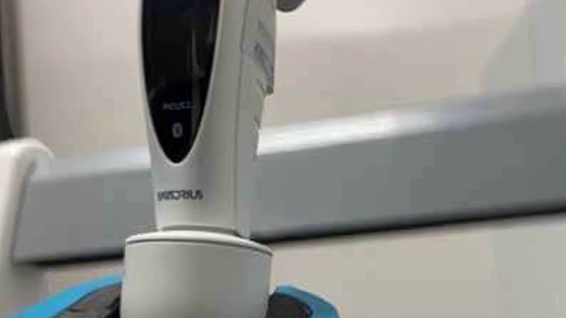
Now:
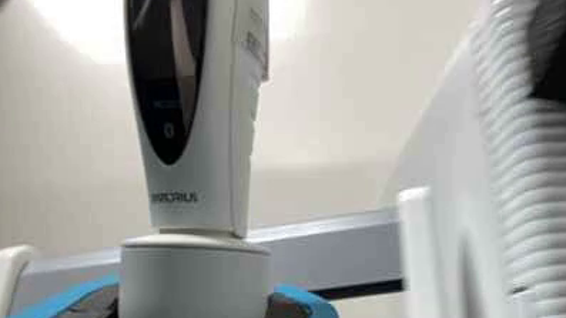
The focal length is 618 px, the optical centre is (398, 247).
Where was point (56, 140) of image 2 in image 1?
[89, 8]
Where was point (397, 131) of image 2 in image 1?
out of view
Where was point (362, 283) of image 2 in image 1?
[515, 204]
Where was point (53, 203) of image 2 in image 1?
[92, 81]
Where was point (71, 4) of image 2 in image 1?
out of view
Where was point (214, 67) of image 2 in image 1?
moved
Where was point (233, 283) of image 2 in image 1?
moved
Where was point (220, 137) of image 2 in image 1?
moved
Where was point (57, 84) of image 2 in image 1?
out of view
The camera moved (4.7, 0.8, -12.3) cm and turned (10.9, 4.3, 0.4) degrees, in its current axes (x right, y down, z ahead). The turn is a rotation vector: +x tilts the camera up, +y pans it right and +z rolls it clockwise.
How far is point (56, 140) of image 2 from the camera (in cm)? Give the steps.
Match in image 1: (89, 8)
Lens distortion: too large to triangulate
Depth ≈ 124.6 cm
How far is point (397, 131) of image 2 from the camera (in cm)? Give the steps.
Match in image 1: out of view, so can't triangulate
Depth ≈ 116.2 cm
